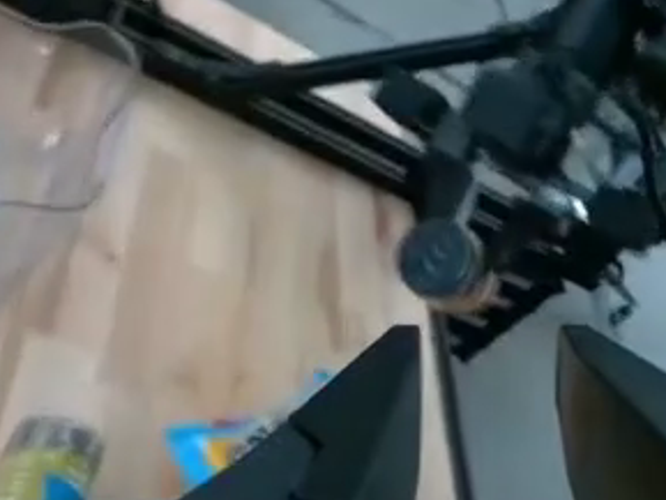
Question: Check whether the spot at (x=157, y=194) lies at a greater depth than the spot at (x=471, y=277). Reply YES or NO.
Answer: YES

Question: I want to know how far the spot at (x=429, y=134) is from the camera.
Answer: approx. 44.5 cm

Question: what is distance of the spot at (x=61, y=374) to the camera
Answer: approx. 45.0 cm

Question: What's the depth to the spot at (x=388, y=429)?
Answer: approx. 7.4 cm

Question: please estimate depth for the spot at (x=102, y=19)
Answer: approx. 62.8 cm

Question: how about the spot at (x=160, y=130), is it farther than 100 cm from the camera
Reply YES or NO.
Answer: NO

Question: Tell me the distance between the spot at (x=102, y=19) and the spot at (x=157, y=194).
Answer: approx. 16.5 cm

